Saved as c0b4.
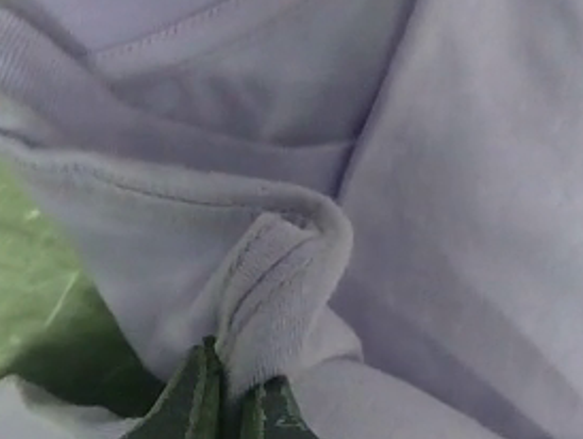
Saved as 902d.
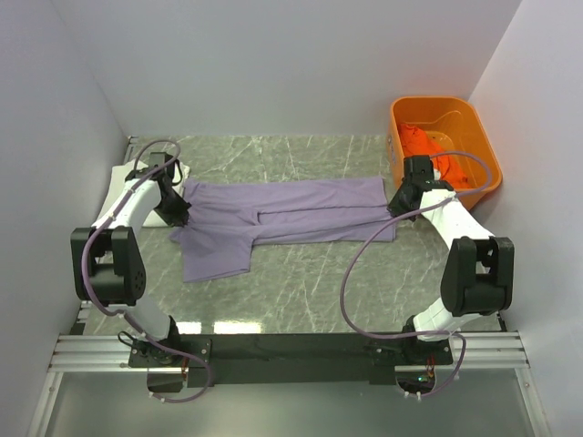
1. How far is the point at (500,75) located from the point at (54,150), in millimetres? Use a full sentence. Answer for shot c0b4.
The Euclidean distance from the point at (500,75) to the point at (54,150) measures 104 mm.
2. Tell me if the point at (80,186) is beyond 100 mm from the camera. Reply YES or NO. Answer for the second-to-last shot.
YES
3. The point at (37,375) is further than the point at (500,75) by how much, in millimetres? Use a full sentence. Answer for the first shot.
Seen from the camera, the point at (37,375) lies further off than the point at (500,75) by about 32 mm.
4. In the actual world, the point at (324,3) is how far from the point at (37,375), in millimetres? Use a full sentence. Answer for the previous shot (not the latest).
The point at (37,375) lies at a distance from the point at (324,3) of about 128 mm.
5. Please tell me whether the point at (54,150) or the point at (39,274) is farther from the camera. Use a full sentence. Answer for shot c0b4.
Measured from the camera, the farther of the point at (54,150) and the point at (39,274) is the point at (39,274).
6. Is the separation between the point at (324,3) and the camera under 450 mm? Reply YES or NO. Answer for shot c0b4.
YES
